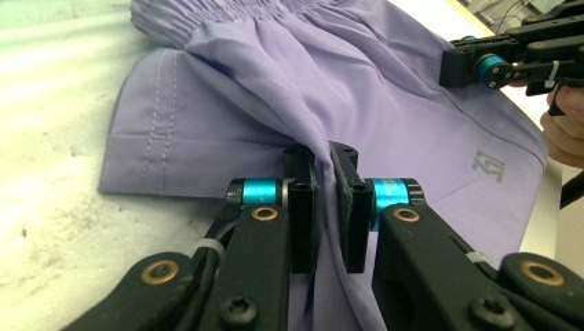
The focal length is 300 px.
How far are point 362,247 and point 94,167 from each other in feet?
0.291

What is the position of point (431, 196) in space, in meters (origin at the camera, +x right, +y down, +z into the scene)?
(0.073, 0.016, 0.153)

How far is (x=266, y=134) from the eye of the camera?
9.9cm

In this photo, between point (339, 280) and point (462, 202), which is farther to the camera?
point (462, 202)

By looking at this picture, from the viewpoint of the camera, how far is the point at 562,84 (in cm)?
17.7

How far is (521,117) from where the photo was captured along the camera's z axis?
0.644 feet

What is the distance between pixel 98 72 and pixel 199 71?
5.3 centimetres

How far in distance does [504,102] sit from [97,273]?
239 mm

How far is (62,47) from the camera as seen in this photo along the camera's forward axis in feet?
0.385

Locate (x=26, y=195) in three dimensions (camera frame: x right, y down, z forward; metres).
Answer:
(-0.078, 0.009, 0.087)

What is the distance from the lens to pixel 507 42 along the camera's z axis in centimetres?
18.3

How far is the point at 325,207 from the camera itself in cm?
8.9

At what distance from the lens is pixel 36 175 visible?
0.091 meters

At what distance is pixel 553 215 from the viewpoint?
22.4 centimetres

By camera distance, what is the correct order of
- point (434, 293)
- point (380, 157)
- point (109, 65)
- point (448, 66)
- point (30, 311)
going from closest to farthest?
point (434, 293) < point (30, 311) < point (109, 65) < point (380, 157) < point (448, 66)

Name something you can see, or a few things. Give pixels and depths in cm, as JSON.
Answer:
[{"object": "shorts", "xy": [384, 117], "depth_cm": 16.4}]

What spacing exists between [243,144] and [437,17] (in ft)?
1.092

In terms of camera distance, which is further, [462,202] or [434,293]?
[462,202]
